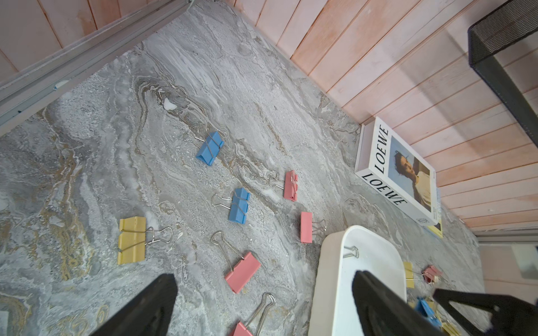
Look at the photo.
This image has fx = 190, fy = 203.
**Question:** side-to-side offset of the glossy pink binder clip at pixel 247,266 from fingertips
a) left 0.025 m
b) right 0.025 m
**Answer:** a

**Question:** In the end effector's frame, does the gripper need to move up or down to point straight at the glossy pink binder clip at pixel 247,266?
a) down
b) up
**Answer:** a

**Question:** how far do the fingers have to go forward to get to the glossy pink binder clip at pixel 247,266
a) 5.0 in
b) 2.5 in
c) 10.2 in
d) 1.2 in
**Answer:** a

